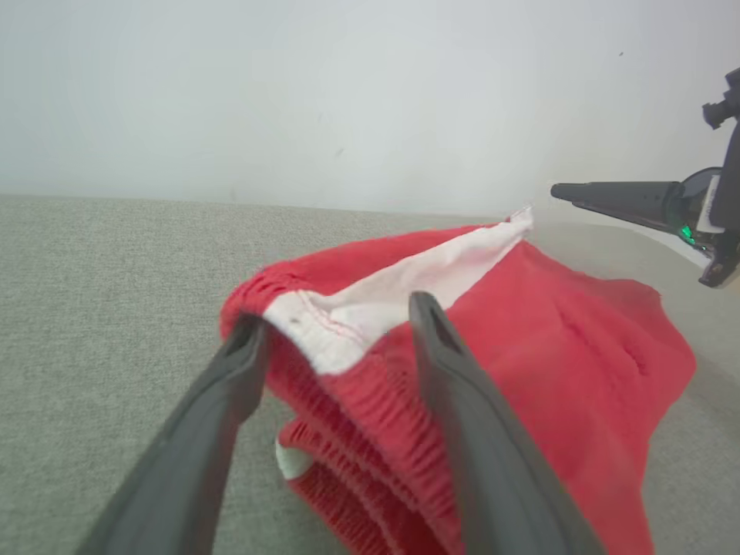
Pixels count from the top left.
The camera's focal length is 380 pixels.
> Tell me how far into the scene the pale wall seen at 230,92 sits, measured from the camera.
14.7 inches.
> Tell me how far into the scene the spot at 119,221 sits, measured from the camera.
8.7 inches.
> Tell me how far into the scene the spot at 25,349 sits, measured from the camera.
5.2 inches.
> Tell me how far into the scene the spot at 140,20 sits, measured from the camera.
12.2 inches.
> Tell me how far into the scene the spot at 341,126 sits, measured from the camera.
17.4 inches.
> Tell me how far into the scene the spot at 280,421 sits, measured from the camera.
5.7 inches.
